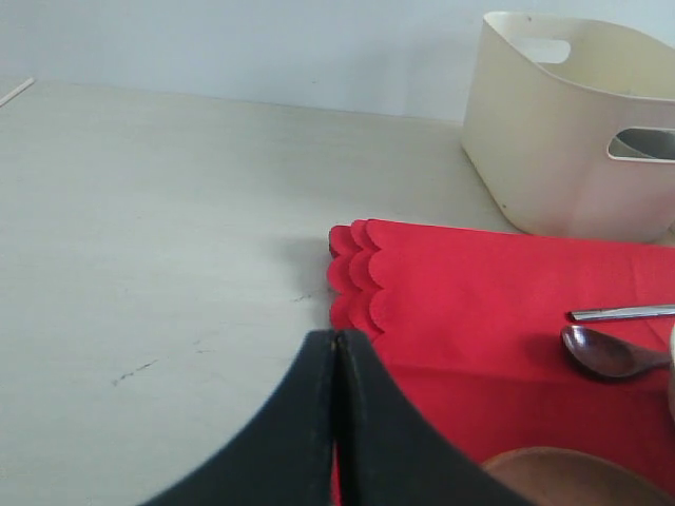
Question: What should the robot do to move the tall cream plastic bin @ column 542, row 121 to where the spoon @ column 610, row 357 is? Give the distances along the camera's left/right, up/down and forward/back.
Answer: Right: 13 millimetres, down: 173 millimetres and back: 78 millimetres

Question: Quick one: in the image, is the wooden plate @ column 552, row 477 down or up from the tall cream plastic bin @ column 542, row 121?
Answer: Down

Question: Which is it for the wooden plate @ column 552, row 477 to reach the tall cream plastic bin @ column 542, row 121: farther from the camera, or closer to it?
Answer: Farther

Question: Should the wooden plate @ column 552, row 477 be slid right or left to be centred horizontally, assuming the camera doesn't move?
Answer: Left

